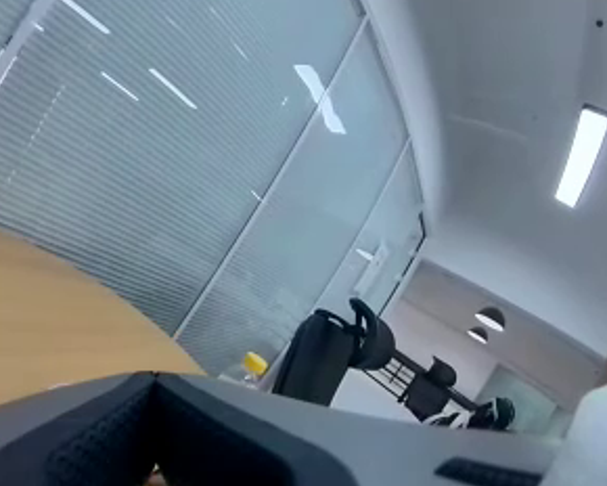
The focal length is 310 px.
farther of the spot at pixel 381,153 and the spot at pixel 120,239	the spot at pixel 381,153
depth of the spot at pixel 371,189	7.4 feet
closest between the spot at pixel 390,99 and the spot at pixel 356,5	the spot at pixel 356,5
depth reading for the spot at pixel 321,68	4.5 feet
